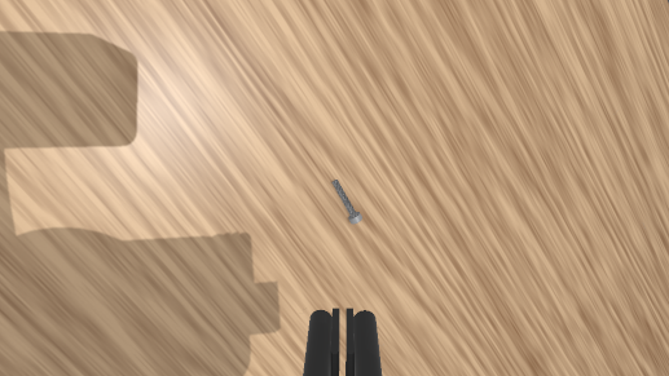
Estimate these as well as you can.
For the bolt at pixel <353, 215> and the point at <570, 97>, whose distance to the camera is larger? The point at <570, 97>.
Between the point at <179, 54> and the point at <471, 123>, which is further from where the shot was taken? The point at <471, 123>.
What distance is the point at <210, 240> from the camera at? 22.4 cm.
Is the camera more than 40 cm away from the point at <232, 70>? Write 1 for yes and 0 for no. 0
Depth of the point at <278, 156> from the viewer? 23.0 cm.
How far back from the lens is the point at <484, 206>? 27.1 cm.
